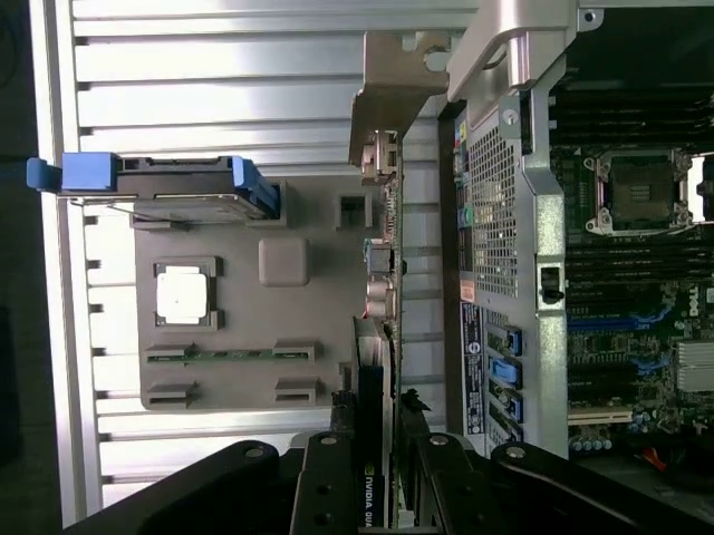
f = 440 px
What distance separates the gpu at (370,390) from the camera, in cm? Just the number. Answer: 14.0
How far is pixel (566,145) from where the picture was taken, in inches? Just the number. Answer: 15.2
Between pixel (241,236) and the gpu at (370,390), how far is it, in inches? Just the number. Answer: 11.2
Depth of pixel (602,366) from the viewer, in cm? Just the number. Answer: 39.4
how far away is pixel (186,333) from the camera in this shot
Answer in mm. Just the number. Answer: 392
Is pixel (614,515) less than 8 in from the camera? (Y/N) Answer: Y
